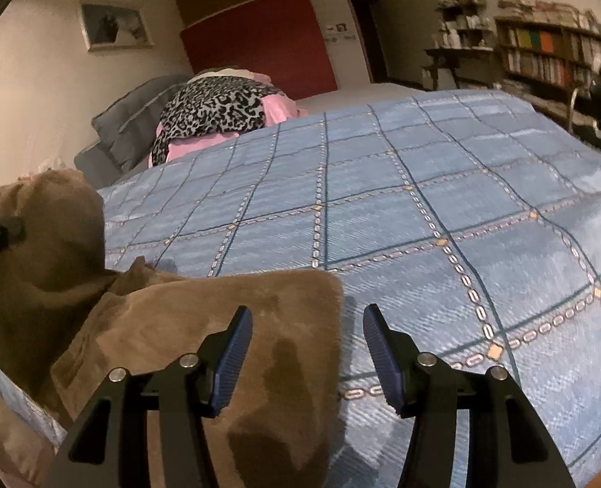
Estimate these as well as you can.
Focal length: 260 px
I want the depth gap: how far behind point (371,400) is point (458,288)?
3.4 cm.
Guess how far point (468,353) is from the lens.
13.2 cm.
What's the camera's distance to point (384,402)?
13.4 cm.
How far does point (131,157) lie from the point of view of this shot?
124.7 cm.
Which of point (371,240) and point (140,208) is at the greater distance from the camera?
Point (140,208).
